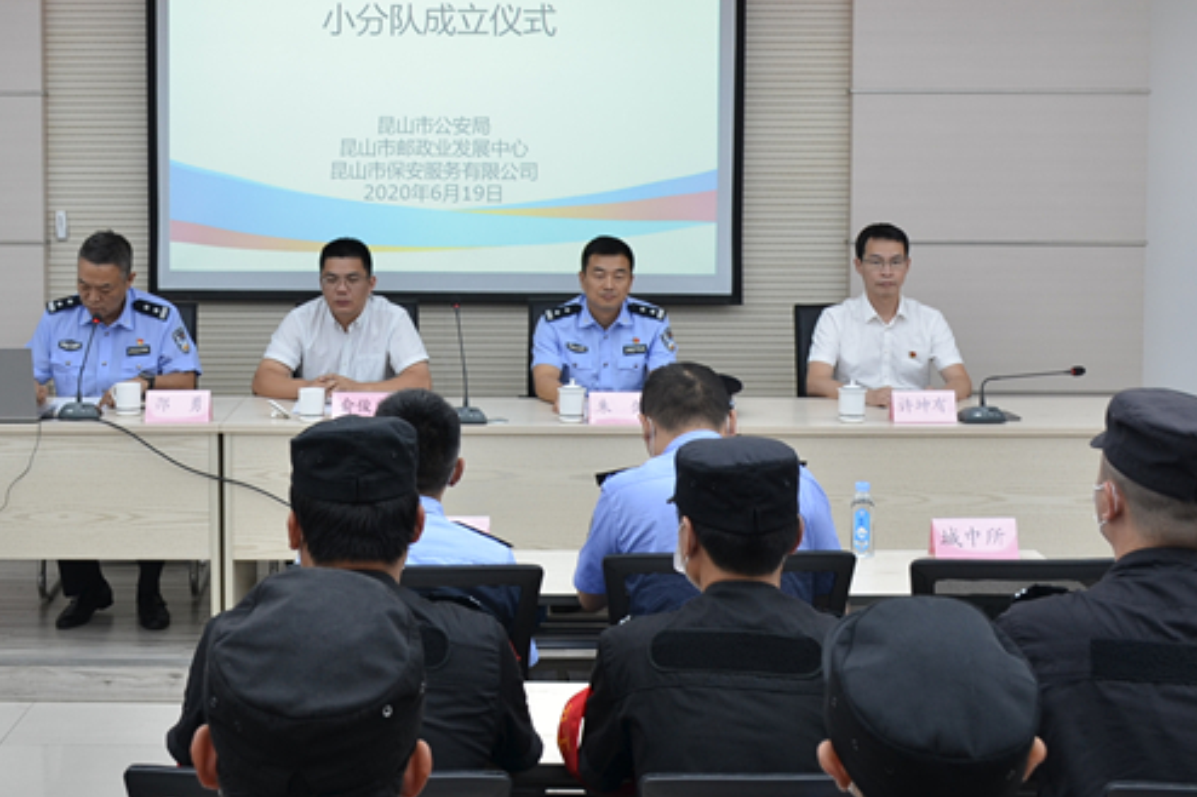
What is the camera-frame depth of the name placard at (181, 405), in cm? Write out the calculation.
Edges: (144, 406), (211, 406)
Actual size parallel to the image plane ≈ 22.1 cm
Apparent size = 211 - 144 = 67 px
Focal length ≈ 1770 px
Depth = focal length * actual size / apparent size = 1770 * 22.1 / 67 = 583.8 cm
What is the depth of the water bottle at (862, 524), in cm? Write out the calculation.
Edges: (862, 480), (862, 558)
Actual size parallel to the image plane ≈ 20.0 cm
Apparent size = 558 - 480 = 78 px
Depth = focal length * actual size / apparent size = 1770 * 20.0 / 78 = 453.8 cm
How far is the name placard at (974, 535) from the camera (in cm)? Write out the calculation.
Edges: (930, 538), (1017, 538)
Actual size parallel to the image plane ≈ 21.8 cm
Apparent size = 1017 - 930 = 87 px
Depth = focal length * actual size / apparent size = 1770 * 21.8 / 87 = 443.5 cm
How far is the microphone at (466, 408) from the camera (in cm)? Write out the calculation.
Edges: (453, 304), (481, 425)
Actual size parallel to the image plane ≈ 39.8 cm
Apparent size = sqrt((481 - 453)^2 + (425 - 304)^2) = 124 px
Depth = focal length * actual size / apparent size = 1770 * 39.8 / 124 = 568.1 cm
